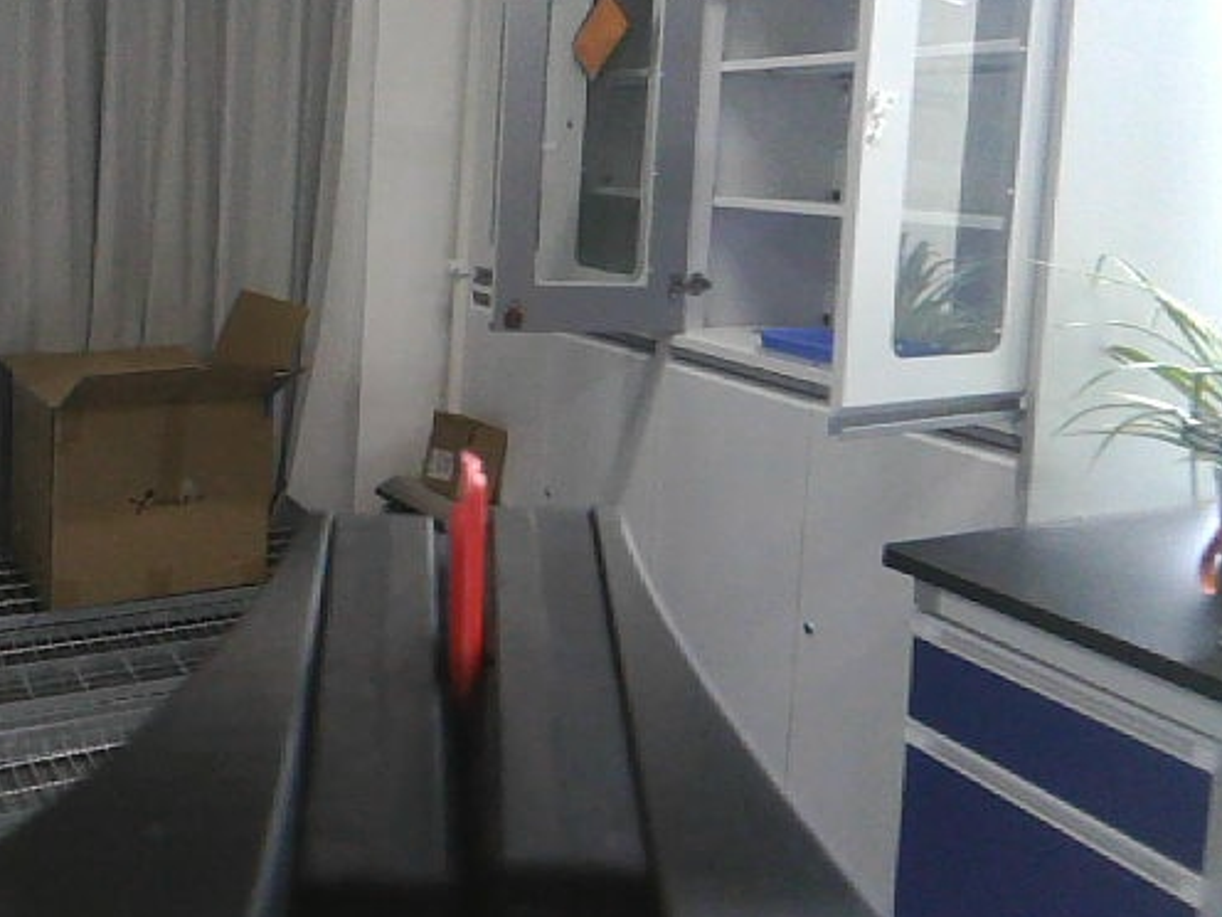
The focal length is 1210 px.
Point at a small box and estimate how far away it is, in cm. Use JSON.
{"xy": [139, 447], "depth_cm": 257.3}
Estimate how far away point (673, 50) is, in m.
2.363
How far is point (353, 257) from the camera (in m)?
3.282
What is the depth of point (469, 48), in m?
3.297
